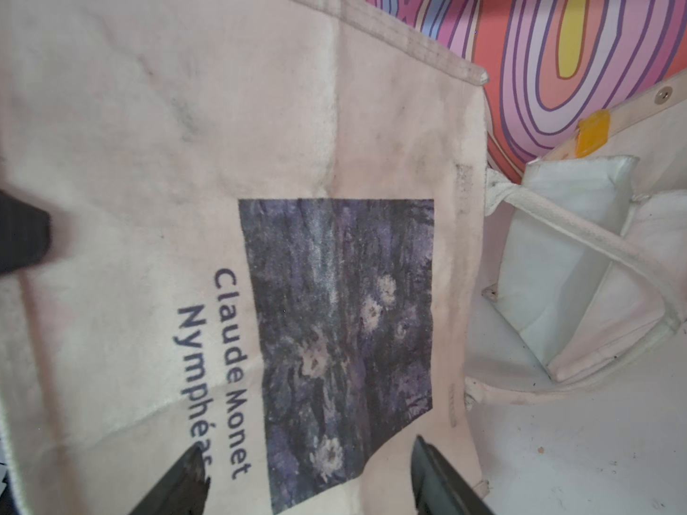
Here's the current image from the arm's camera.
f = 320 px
Question: What planar move lines the claw up with the canvas bag located at 245,150, no forward motion? Measure in cm.
Answer: 3.3 to the left, 7.3 up

Question: would 9 cm of forward travel leave the gripper short of the cream strap located at 503,191
Answer: yes

Question: To line the hand up with the cream strap located at 503,191, how far left or right, and how far up or down? Measure in cm.
Answer: 14.3 to the right, 3.8 up

Question: Along the approach vector, what's the offset from the TCP to the canvas bag located at 245,150? Measure in cm. Digits only.
Answer: 9.6

